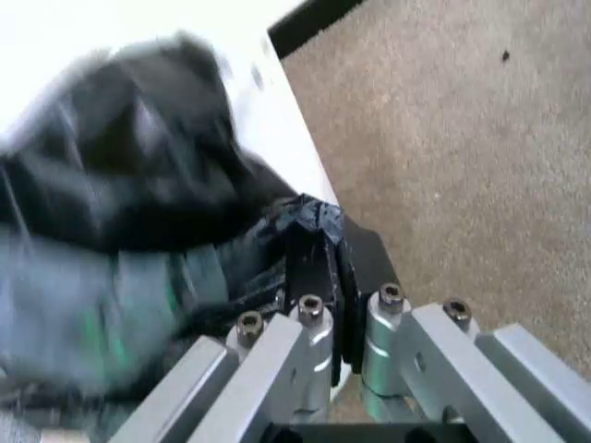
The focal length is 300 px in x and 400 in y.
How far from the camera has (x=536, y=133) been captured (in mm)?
320

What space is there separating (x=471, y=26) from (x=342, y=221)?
0.400 m

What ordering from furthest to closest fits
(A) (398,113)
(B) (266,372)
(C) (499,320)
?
(A) (398,113)
(C) (499,320)
(B) (266,372)

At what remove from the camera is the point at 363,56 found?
46.9cm

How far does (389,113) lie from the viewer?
418mm

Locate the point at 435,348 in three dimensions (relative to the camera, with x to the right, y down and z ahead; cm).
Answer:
(3.4, 2.2, 7.0)

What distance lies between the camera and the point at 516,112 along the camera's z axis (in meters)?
0.337

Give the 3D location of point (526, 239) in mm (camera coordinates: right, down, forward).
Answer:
(235, 12, 295)

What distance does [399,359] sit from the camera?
0.086 metres

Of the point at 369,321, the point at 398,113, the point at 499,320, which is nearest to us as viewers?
the point at 369,321

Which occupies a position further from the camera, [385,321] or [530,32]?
[530,32]

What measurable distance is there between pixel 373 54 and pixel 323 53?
9.0 cm

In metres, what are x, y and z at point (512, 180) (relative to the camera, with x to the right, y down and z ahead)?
(0.237, -0.035, 0.318)

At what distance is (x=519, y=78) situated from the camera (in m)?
0.345

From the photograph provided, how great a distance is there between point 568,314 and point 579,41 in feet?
0.762

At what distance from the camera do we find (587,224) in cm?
27.7

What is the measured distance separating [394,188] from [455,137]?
0.276 ft

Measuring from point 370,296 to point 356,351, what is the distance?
16 millimetres

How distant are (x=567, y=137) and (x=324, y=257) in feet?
1.132

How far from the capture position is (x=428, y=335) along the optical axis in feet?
0.238

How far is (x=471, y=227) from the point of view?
32.3cm

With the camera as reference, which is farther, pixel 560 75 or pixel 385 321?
pixel 560 75
